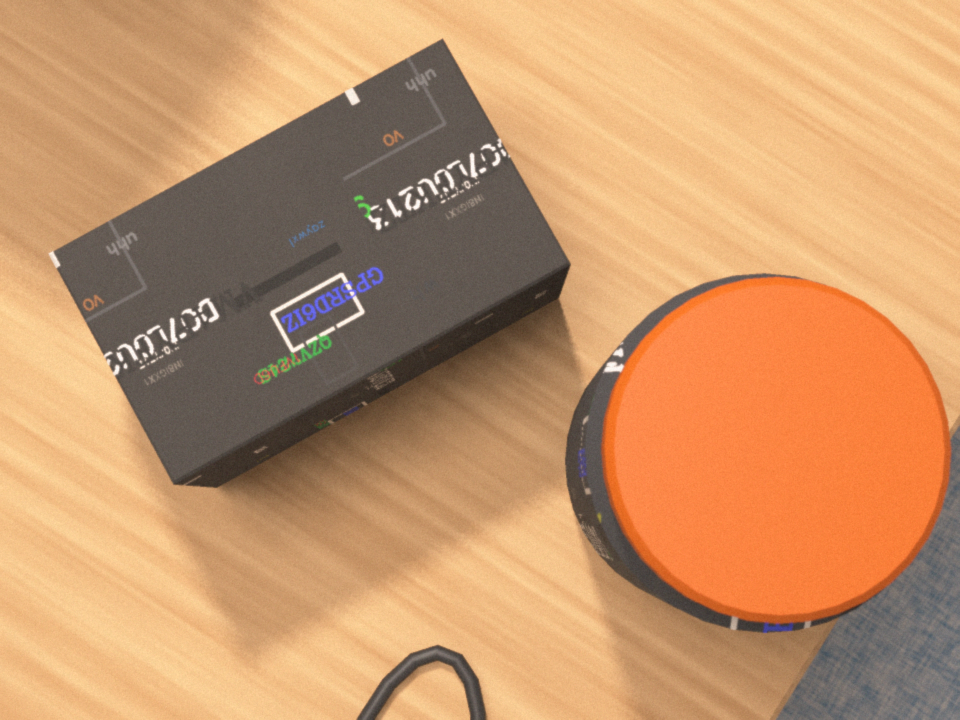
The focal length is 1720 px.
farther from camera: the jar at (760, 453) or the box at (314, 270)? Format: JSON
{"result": "box"}
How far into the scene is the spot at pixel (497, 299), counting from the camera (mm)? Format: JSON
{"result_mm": 437}
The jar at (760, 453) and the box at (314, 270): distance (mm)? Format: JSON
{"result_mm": 127}
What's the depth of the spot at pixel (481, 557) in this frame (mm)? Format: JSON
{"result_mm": 503}
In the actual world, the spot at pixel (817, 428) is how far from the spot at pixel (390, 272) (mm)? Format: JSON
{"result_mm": 119}
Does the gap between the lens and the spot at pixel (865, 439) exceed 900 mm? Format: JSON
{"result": false}
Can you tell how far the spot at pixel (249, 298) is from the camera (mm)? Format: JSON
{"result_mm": 437}
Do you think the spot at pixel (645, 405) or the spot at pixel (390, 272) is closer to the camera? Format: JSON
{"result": "spot at pixel (645, 405)"}
